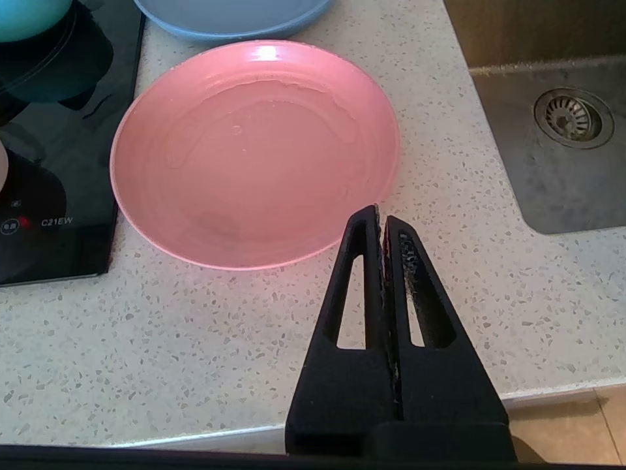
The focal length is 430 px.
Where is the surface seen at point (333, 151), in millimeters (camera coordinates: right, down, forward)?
(17, -65, 330)

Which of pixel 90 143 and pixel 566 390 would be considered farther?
pixel 90 143

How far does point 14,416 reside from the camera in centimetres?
25.8

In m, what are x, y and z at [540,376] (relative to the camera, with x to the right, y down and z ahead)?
(0.138, 0.085, 0.246)

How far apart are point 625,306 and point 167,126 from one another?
35.5 cm

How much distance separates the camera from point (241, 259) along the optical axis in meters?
0.276

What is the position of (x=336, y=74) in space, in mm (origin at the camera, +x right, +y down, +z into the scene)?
(19, -131, 348)

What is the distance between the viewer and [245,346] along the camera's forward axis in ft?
0.879

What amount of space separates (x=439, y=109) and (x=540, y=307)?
175mm

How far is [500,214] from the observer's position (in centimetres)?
29.5

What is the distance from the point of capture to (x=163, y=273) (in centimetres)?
29.5

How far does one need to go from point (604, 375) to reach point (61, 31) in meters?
0.527

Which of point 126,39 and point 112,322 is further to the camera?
point 126,39

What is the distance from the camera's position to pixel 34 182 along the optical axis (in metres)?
0.333

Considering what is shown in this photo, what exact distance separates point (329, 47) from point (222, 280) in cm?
23.7

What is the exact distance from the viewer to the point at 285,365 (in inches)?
10.26

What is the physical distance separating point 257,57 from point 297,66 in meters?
0.036

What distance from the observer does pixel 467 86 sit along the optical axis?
1.163 ft

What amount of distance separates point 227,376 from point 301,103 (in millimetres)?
223

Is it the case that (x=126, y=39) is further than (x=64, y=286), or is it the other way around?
(x=126, y=39)

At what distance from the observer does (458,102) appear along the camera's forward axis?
347 mm
